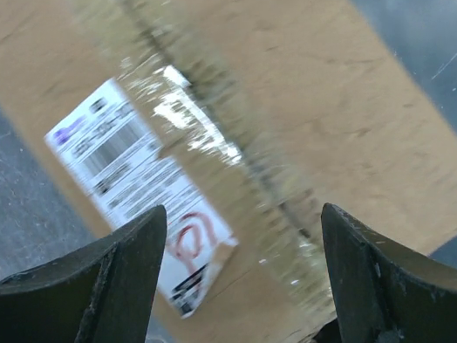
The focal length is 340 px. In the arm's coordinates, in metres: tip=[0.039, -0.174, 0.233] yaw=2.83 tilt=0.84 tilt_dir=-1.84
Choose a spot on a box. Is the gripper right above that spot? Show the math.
Box: at (316, 120)
Spot straight below the gripper: (247, 201)
Offset right in the picture ≈ 0.037 m
Offset up in the picture ≈ 0.044 m
Picture right, in the arm's axes = (cos(yaw), sin(yaw)) = (cos(2.83), sin(2.83)) = (-0.952, 0.307)
Picture up, in the arm's axes = (-sin(yaw), cos(yaw)) = (-0.307, -0.952)
Move = offset right × picture right + offset up × picture up = 0.037 × (-0.952, 0.307) + 0.044 × (-0.307, -0.952) = (-0.049, -0.031) m
Target = tip + move = (0.039, -0.174) + (-0.049, -0.031) = (-0.010, -0.205) m
Distance to move = √((-0.049)² + (-0.031)²) = 0.058 m
Lined up (within 0.02 m)? 0.058 ≥ 0.02, so no
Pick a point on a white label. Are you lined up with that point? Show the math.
White label: at (103, 142)
Spot straight below the gripper: (247, 201)
Offset right in the picture ≈ -0.078 m
Offset up in the picture ≈ 0.031 m
Picture right, in the arm's axes = (cos(yaw), sin(yaw)) = (cos(2.83), sin(2.83)) = (-0.952, 0.307)
Picture up, in the arm's axes = (-sin(yaw), cos(yaw)) = (-0.307, -0.952)
Move = offset right × picture right + offset up × picture up = -0.078 × (-0.952, 0.307) + 0.031 × (-0.307, -0.952) = (0.065, -0.053) m
Target = tip + move = (0.039, -0.174) + (0.065, -0.053) = (0.104, -0.227) m
Distance to move = √(0.065² + (-0.053)²) = 0.084 m
Lined up (within 0.02 m)? 0.084 ≥ 0.02, so no
